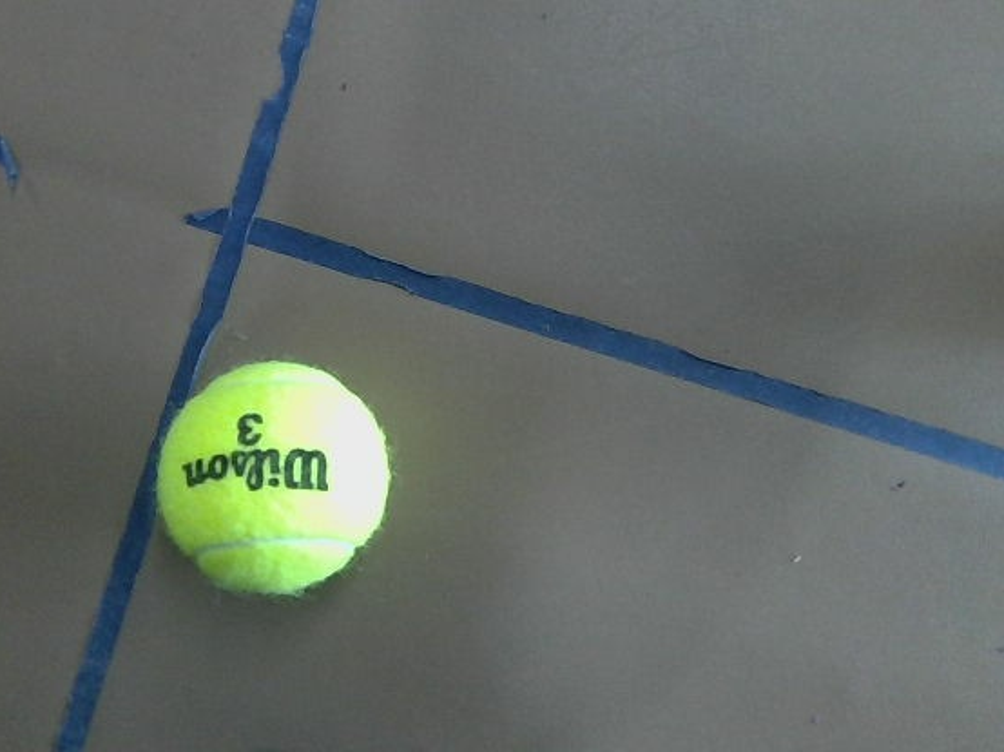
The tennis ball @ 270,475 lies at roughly 230 mm from the camera.
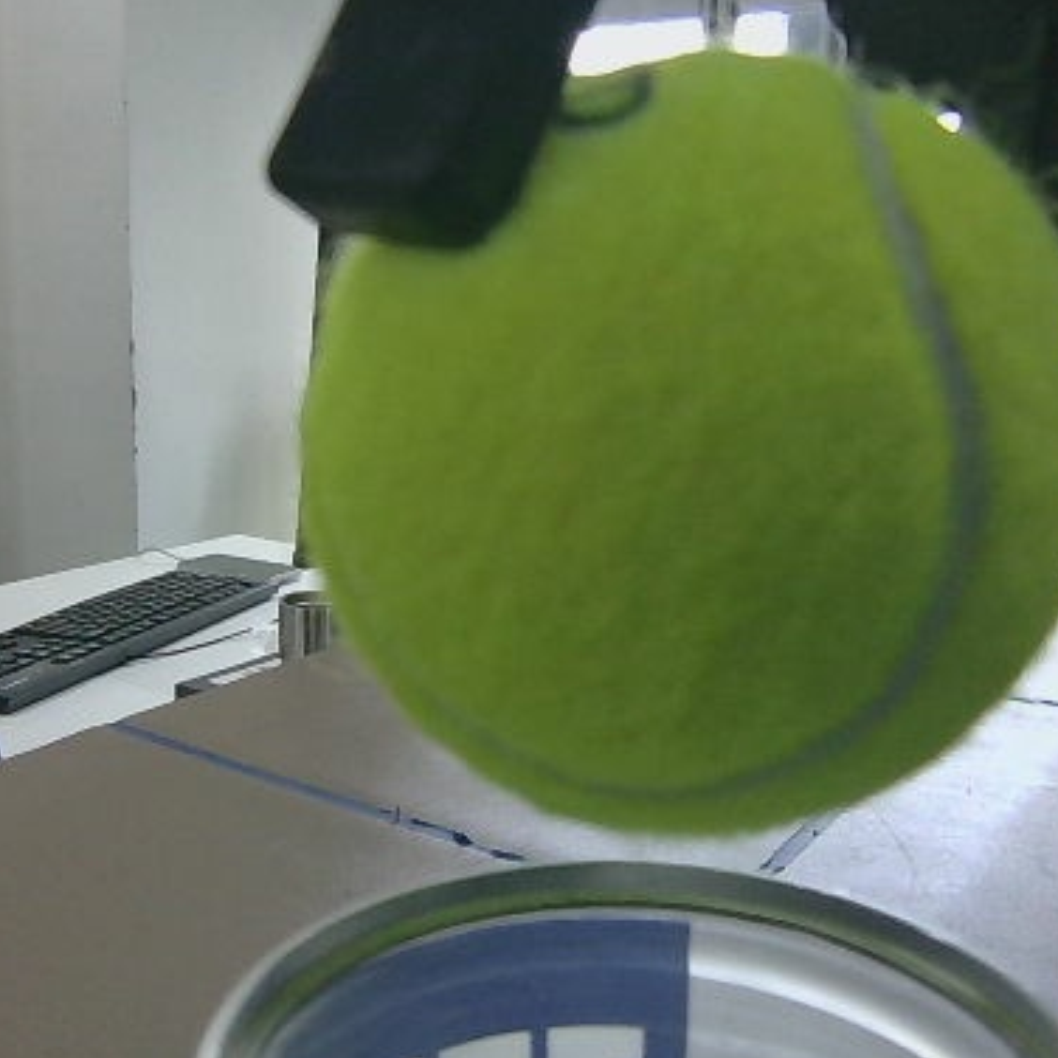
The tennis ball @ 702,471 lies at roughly 144 mm from the camera.
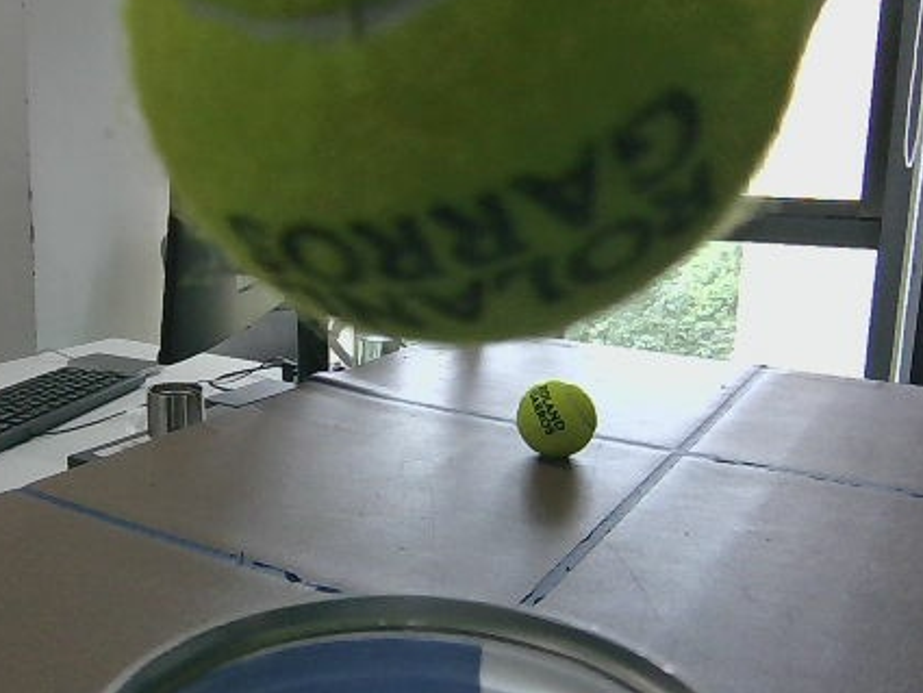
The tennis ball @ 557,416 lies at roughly 861 mm from the camera.
